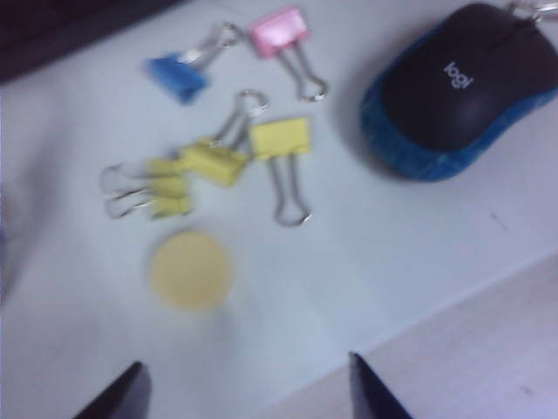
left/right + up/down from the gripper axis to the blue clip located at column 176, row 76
left 1.8 inches, up 1.7 inches
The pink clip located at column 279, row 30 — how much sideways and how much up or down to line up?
right 0.2 inches, up 2.4 inches
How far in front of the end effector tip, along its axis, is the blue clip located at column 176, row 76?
around 5.4 inches
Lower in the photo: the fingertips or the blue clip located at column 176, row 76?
the fingertips
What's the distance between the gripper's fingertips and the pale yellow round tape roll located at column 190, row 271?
around 3.0 inches
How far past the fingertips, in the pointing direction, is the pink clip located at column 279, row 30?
around 6.1 inches
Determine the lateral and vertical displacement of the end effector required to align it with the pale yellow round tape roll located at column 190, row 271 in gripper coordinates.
left 1.2 inches, down 0.9 inches
